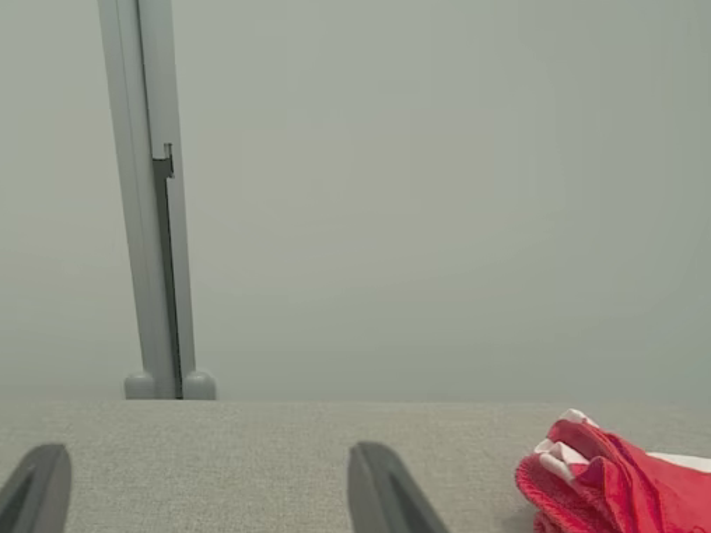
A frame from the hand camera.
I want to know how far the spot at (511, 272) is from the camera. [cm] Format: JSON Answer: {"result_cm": 80.2}
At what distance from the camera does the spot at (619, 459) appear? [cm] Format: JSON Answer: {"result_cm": 31.5}
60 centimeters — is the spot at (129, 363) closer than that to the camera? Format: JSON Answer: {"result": false}
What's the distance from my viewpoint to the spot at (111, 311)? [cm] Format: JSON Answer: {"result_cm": 78.4}
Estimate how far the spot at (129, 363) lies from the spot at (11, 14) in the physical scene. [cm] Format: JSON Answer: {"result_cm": 39.5}
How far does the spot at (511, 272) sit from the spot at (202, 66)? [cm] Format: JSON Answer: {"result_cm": 38.9}
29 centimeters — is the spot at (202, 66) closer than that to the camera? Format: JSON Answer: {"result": false}
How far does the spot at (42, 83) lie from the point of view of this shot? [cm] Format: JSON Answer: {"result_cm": 70.9}
